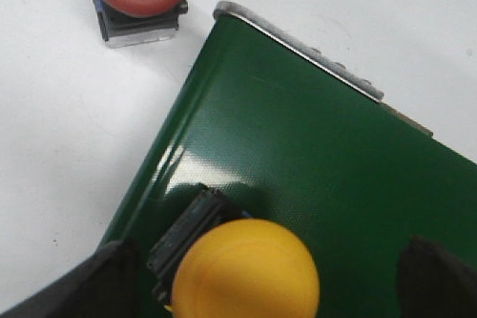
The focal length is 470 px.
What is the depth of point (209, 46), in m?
0.195
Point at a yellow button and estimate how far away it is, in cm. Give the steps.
Location: (246, 287)
Edges: (172, 296), (318, 296)
Size in the image = 318 - 172 = 146 px
Actual size ≈ 4.2 cm
Depth = focal length · actual size / size in the image = 470 · 4.2 / 146 = 13.5 cm
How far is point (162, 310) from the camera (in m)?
0.186
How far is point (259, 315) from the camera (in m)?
0.131
